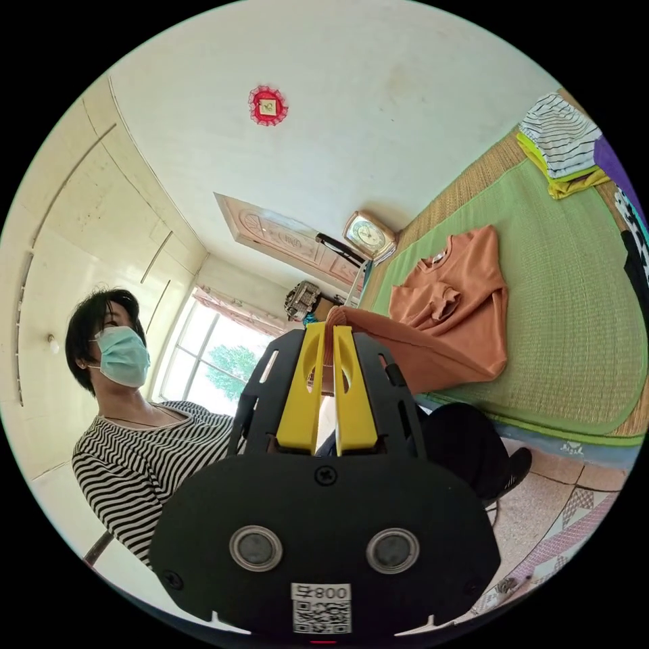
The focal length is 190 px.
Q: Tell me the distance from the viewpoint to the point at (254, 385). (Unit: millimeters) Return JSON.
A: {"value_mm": 76}
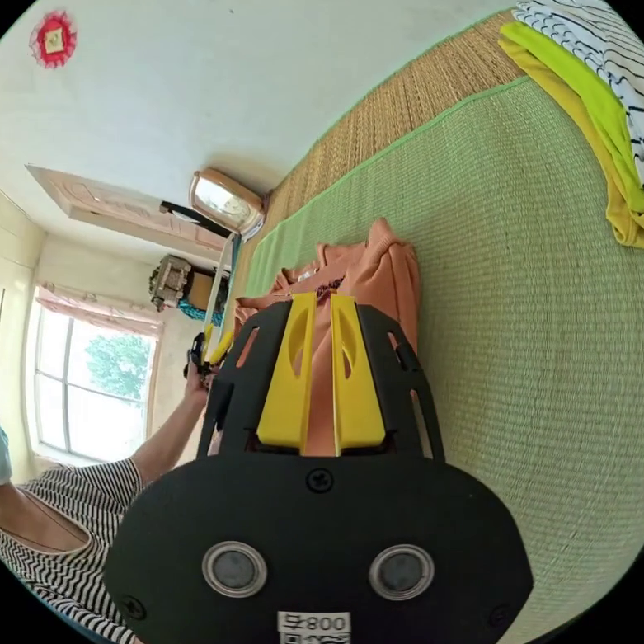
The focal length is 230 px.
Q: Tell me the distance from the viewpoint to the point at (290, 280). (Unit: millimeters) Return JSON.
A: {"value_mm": 543}
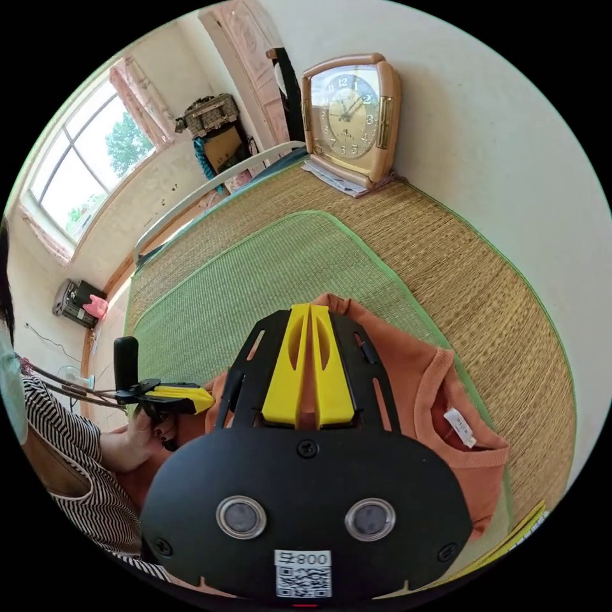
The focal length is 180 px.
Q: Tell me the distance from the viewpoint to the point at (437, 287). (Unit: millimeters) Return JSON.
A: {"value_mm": 250}
